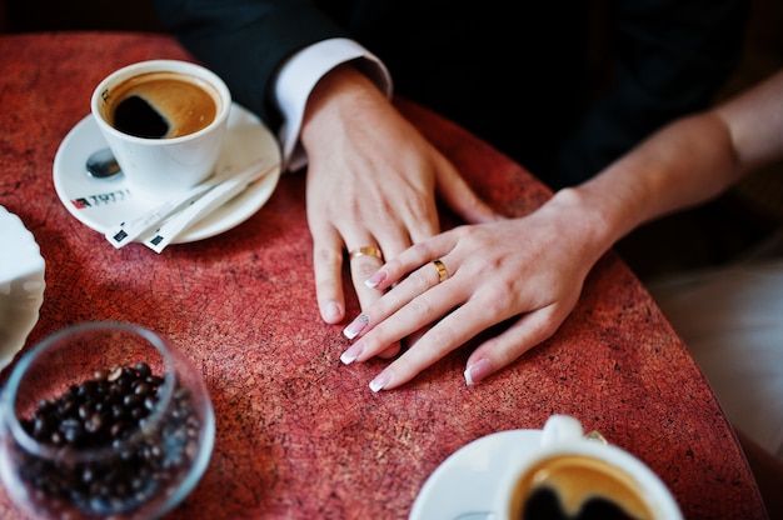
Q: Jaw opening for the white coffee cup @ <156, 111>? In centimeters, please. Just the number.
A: 8.3
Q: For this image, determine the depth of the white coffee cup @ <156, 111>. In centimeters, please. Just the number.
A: 59.6
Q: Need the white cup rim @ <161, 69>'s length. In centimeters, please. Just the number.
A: 8.8
